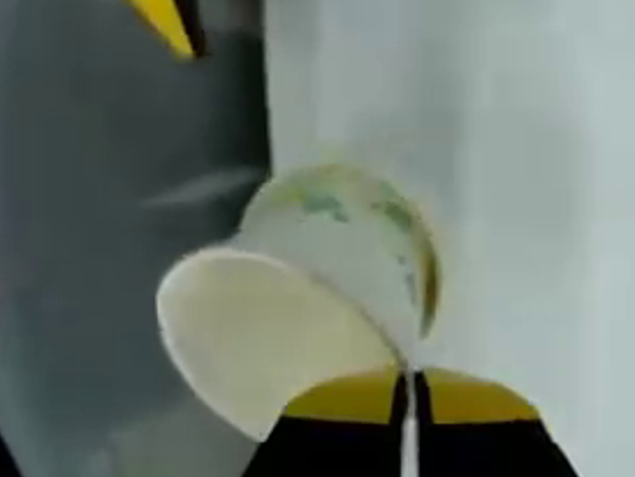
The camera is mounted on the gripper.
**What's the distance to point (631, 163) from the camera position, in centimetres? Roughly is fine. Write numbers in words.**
twenty centimetres

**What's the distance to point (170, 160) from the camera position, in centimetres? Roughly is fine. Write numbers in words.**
twenty-six centimetres

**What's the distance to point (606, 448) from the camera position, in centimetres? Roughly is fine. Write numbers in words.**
twenty-three centimetres

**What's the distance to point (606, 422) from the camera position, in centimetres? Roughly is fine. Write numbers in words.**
twenty-two centimetres

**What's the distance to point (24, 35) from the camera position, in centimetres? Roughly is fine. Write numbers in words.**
nineteen centimetres

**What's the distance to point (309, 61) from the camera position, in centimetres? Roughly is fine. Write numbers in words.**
twenty-five centimetres

